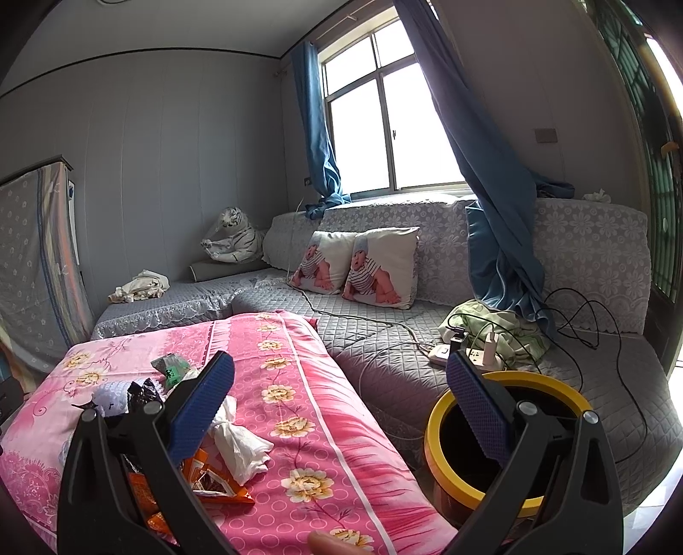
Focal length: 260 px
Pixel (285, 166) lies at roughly 2.72 m from the camera.
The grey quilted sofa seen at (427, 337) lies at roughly 0.77 m from the camera.
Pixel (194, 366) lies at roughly 0.44 m from the camera.
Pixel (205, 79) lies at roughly 1.93 m from the camera.
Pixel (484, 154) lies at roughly 0.91 m from the camera.
